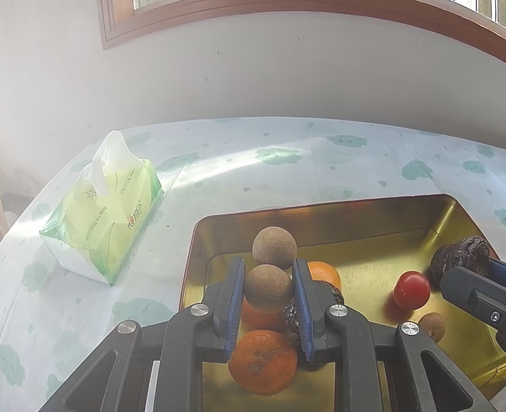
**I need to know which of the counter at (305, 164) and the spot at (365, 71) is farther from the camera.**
The spot at (365, 71).

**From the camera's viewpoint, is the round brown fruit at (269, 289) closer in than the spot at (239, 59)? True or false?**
True.

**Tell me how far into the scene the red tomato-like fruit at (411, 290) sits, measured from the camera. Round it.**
~14 centimetres.

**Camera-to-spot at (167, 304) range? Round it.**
~18 centimetres.

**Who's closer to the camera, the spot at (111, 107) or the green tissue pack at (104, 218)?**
The green tissue pack at (104, 218).

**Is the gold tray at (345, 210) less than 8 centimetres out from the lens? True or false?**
False.

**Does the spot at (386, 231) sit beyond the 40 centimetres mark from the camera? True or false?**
False.

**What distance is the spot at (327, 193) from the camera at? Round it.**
~27 centimetres.

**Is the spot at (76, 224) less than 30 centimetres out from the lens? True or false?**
True.

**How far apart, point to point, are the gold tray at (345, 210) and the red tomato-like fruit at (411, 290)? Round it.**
~8 centimetres.

